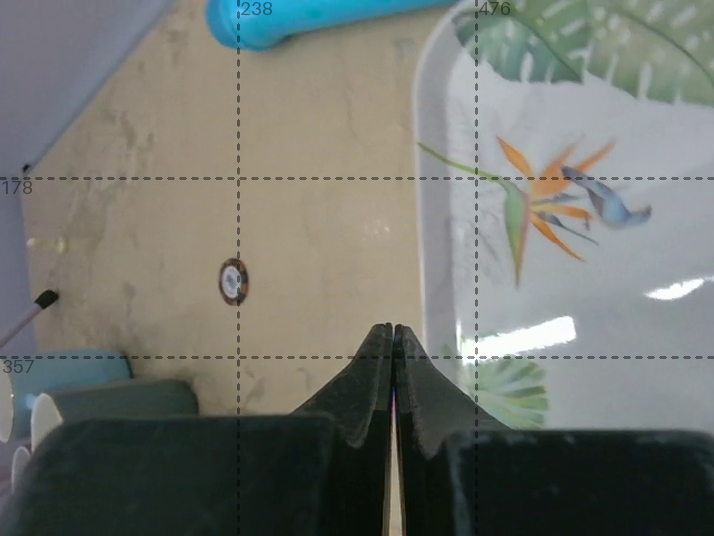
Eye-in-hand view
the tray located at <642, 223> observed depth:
20 centimeters.
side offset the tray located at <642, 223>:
Right: 11 centimeters.
